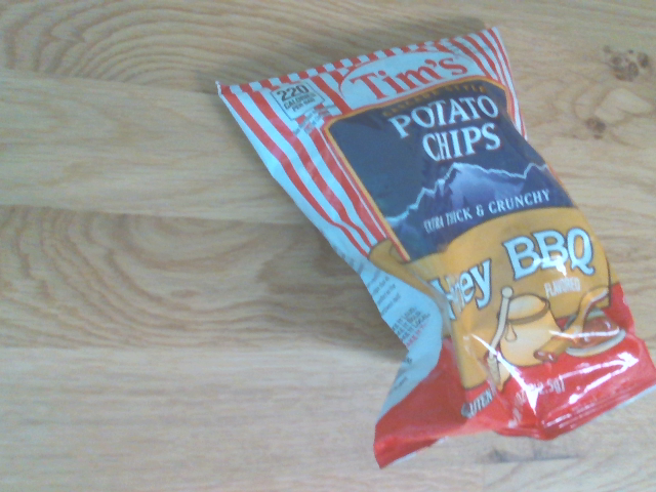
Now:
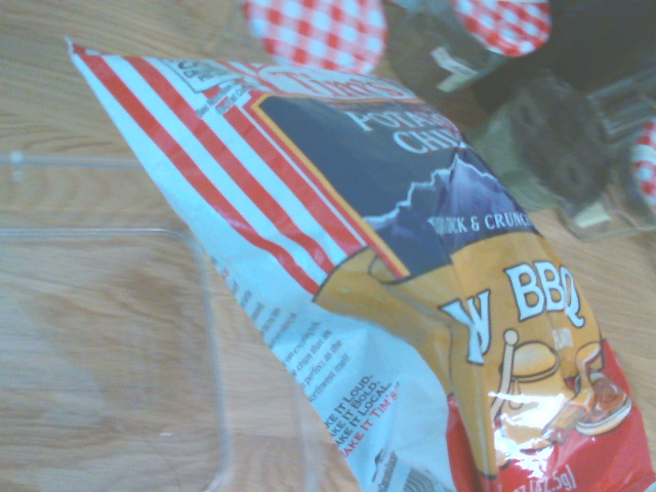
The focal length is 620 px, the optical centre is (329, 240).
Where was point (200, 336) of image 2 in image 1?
out of view
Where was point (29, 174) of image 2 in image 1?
out of view
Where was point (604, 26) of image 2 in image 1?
out of view
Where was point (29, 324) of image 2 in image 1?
out of view
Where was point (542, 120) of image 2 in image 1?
out of view
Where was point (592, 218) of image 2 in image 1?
out of view
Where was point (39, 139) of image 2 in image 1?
out of view
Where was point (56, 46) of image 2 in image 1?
out of view
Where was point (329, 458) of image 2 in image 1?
[102, 233]
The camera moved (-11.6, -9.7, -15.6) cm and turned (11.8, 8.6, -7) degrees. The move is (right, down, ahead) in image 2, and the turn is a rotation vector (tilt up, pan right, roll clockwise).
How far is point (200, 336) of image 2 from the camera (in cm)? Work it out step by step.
In image 1: out of view, so can't triangulate
Depth ≈ 34.5 cm
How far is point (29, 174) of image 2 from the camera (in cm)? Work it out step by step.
In image 1: out of view, so can't triangulate
Depth ≈ 32.1 cm
